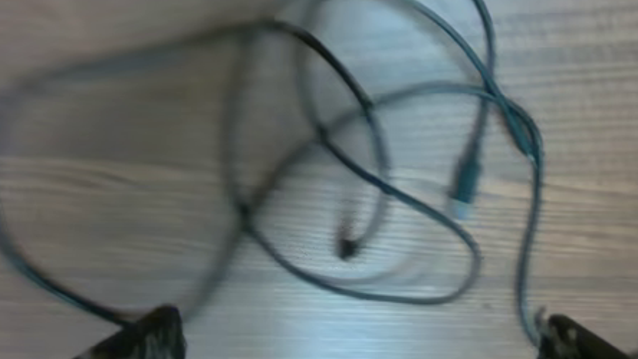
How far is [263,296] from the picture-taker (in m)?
0.318

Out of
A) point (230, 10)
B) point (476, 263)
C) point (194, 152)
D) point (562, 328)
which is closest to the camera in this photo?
point (562, 328)

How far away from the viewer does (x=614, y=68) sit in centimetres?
27.4

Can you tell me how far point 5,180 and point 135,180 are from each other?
0.074 metres

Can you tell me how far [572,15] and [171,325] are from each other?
11.05 inches

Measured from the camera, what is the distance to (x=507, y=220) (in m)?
0.304

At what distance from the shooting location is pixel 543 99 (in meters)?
0.280

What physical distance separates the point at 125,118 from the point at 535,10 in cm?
25.0

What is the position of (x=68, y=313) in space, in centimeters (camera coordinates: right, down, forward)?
(-16.0, 8.6, 31.9)

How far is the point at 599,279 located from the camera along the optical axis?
0.318 m

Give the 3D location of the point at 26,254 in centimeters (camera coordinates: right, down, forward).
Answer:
(-17.9, 4.6, 30.7)

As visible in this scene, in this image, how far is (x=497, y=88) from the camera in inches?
10.92

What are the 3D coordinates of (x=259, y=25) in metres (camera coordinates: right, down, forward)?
(-0.033, -0.088, 0.267)

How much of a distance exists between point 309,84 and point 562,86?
0.158 m

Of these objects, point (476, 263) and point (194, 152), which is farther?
point (476, 263)

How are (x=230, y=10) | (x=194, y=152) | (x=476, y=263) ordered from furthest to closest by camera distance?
1. (x=476, y=263)
2. (x=194, y=152)
3. (x=230, y=10)

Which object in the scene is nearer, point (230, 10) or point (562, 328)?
point (562, 328)

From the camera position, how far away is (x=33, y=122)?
0.929 feet

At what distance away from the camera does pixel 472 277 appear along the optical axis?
316 millimetres

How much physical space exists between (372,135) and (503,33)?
10.0 cm

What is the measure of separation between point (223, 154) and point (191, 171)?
0.022 metres

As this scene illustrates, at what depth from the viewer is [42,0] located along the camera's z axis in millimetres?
264

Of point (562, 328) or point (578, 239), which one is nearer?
point (562, 328)
